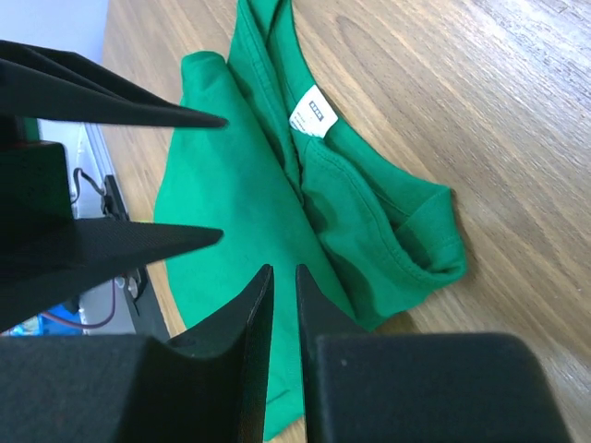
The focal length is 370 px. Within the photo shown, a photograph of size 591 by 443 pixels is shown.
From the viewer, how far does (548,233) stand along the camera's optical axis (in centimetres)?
12.9

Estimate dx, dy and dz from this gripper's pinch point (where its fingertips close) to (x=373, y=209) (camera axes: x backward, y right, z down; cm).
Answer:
(-2.0, 4.0, -2.6)

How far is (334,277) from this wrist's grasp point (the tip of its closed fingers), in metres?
0.04

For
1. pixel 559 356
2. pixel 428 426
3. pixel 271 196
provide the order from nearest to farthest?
pixel 428 426, pixel 559 356, pixel 271 196

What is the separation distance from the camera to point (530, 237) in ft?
0.44

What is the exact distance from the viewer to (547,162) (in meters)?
0.13

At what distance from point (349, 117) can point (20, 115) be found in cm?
13.9

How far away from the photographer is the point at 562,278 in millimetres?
127

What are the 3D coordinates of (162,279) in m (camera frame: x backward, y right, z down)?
(-0.438, -0.163, 0.066)

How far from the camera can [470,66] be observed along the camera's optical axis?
0.14m

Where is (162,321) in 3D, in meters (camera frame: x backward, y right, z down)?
(-0.451, -0.167, 0.121)

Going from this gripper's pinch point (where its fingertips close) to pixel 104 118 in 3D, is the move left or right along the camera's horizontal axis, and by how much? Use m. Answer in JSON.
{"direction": "left", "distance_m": 0.060}

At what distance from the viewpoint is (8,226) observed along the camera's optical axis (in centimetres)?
14.6

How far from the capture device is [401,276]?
0.16 m

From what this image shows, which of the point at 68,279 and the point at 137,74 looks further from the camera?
the point at 137,74

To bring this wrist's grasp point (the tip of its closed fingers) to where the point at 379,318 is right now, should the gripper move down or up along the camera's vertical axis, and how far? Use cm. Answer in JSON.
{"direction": "down", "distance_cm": 2.6}

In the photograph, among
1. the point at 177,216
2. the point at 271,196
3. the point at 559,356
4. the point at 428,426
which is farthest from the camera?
the point at 177,216

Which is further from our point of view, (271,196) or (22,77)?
(271,196)

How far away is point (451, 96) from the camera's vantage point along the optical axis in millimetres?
149

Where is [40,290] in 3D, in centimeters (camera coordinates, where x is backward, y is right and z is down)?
(-12.8, -9.2, 2.4)

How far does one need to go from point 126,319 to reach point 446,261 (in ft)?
1.80

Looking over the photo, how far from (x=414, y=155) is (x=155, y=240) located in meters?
0.12

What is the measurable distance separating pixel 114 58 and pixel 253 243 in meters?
0.42

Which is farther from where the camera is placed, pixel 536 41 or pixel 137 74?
pixel 137 74

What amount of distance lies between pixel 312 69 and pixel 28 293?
0.17m

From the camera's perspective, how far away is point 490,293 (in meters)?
0.15

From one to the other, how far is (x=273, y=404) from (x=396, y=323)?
114 millimetres
